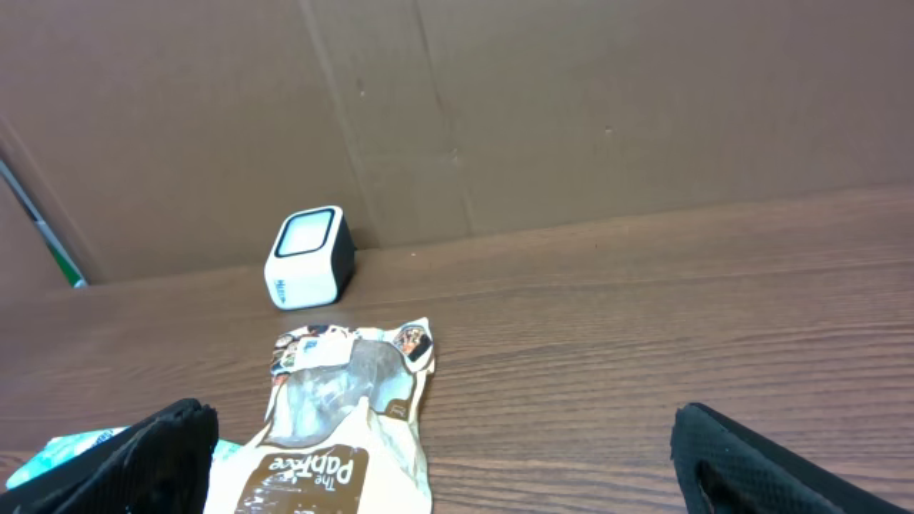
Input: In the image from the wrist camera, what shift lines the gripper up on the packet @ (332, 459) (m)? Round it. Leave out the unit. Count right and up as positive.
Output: [-0.08, -0.16]
